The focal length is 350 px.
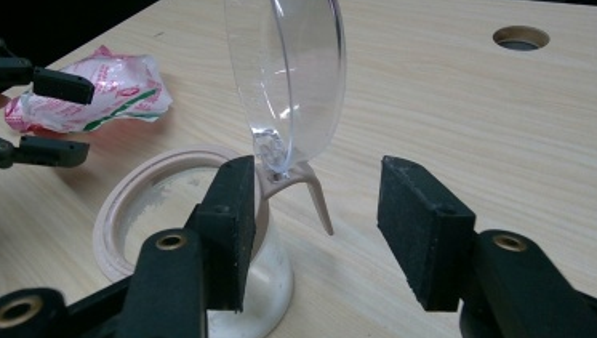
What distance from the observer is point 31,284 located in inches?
9.83

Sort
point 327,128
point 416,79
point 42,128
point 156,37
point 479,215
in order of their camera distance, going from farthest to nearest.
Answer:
1. point 156,37
2. point 42,128
3. point 416,79
4. point 479,215
5. point 327,128

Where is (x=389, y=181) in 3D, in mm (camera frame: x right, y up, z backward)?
(25, -4, -98)

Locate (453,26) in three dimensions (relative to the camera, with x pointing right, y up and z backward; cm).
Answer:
(17.3, 16.0, -38.9)

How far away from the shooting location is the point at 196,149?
0.18m

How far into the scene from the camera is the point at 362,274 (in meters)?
0.22

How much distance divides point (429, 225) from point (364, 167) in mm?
202

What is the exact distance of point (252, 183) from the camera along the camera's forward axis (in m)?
0.09

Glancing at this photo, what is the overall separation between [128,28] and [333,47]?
54.6 centimetres

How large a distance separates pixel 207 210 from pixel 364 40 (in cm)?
37.5

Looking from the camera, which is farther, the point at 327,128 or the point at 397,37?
the point at 397,37

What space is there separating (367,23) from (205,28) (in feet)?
0.74

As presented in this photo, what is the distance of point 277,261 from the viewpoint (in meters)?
0.23

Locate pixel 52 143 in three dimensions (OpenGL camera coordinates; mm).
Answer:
(-172, 18, -235)

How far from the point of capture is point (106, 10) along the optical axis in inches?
27.32

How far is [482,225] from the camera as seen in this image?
8.97 inches

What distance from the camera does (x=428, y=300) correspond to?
79mm

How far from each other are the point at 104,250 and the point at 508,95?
1.058 ft

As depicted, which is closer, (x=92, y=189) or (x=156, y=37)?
(x=92, y=189)

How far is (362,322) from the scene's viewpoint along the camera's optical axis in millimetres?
200

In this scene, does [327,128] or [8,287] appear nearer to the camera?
[327,128]

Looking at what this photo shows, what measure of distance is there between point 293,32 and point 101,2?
2.511 ft

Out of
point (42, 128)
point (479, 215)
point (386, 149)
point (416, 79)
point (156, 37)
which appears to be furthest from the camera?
point (156, 37)
